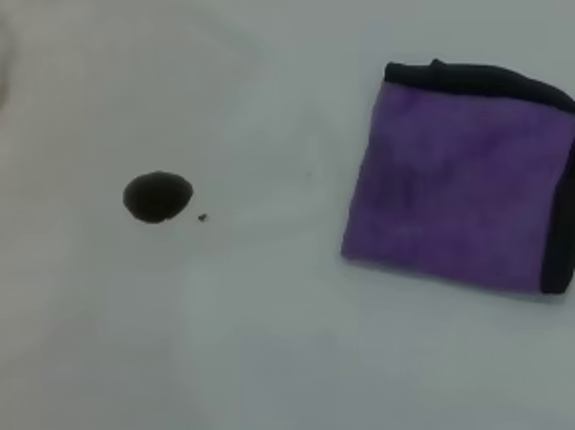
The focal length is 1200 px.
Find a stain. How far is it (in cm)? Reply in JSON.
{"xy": [155, 197], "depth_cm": 59.8}
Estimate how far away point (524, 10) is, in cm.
65.3
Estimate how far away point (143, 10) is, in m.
0.67
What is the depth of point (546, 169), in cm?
58.3
